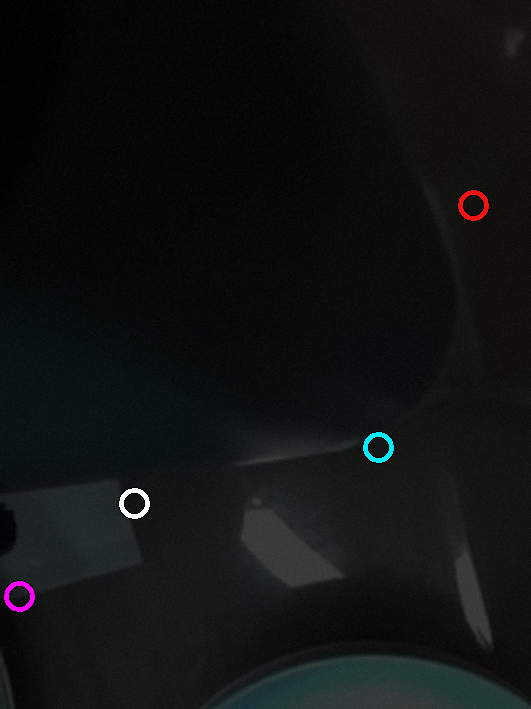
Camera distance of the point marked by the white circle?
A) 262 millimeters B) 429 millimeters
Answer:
A) 262 millimeters
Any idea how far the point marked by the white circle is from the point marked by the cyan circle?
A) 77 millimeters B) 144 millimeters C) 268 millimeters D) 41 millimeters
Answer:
A) 77 millimeters
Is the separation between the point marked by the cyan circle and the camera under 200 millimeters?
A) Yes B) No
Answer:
B) No
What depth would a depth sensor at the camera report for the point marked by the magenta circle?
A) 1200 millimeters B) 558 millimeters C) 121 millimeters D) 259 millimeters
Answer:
D) 259 millimeters
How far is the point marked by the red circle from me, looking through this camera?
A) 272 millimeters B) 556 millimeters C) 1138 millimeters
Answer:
A) 272 millimeters
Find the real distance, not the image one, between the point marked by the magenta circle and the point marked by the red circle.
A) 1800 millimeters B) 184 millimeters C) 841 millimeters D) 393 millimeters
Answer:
B) 184 millimeters
